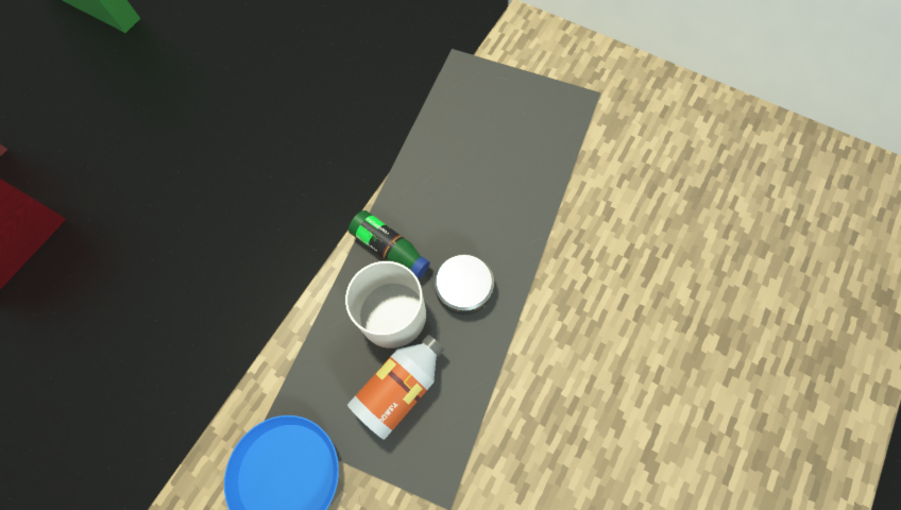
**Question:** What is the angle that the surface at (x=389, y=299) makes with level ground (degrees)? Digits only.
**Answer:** 0

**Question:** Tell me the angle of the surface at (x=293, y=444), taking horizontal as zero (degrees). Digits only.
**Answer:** 0

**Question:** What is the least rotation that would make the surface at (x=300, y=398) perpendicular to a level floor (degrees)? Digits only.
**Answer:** 90

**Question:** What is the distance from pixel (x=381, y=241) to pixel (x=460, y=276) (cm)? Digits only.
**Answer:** 12.5

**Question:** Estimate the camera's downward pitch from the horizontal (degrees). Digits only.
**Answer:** 68

